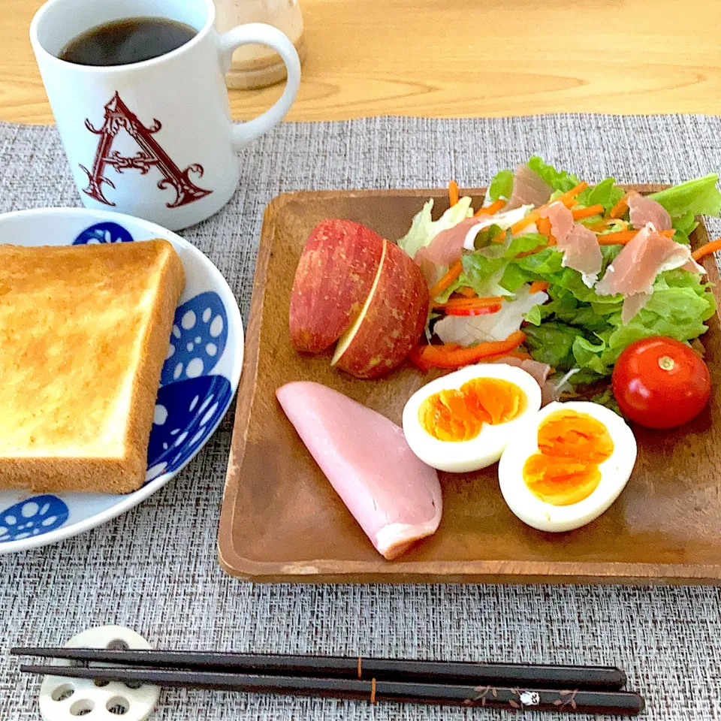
In three-dimensional space, how far apart are the red cherry tomato at (661, 382) and the black chopstick at (372, 688)?
1: 4.7 centimetres
2: 16.1 centimetres
3: 8.7 centimetres

2: 16.1 centimetres

Range to the red cherry tomato?
1: 20.4 centimetres
2: 42.3 centimetres

2: 42.3 centimetres

Tell me the distance from the viewpoint to the black chopstick at (372, 688).
1: 61.0 centimetres
2: 38.0 centimetres
3: 23.6 centimetres
4: 14.7 centimetres

2: 38.0 centimetres

What's the z-distance of the black coffee in mug from the camera?
1: 49.8 centimetres
2: 29.8 centimetres

1: 49.8 centimetres

How far from the camera would you say the halved boiled egg at (469, 416) is?
1: 43.0 centimetres
2: 69.0 centimetres
3: 110.7 centimetres

1: 43.0 centimetres

